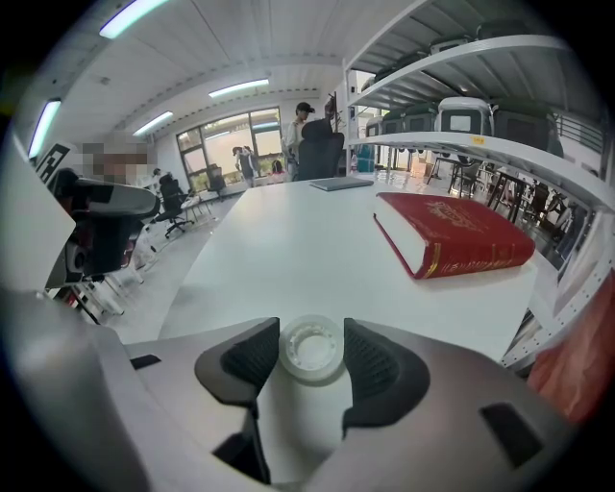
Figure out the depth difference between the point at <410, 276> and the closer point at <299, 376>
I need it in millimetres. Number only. 62
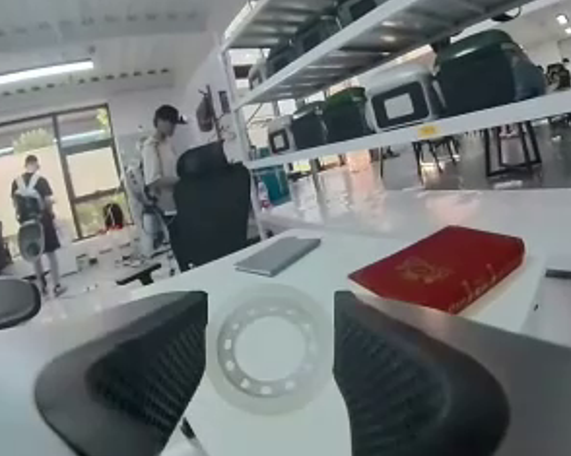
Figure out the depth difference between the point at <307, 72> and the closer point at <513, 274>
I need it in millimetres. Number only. 1013
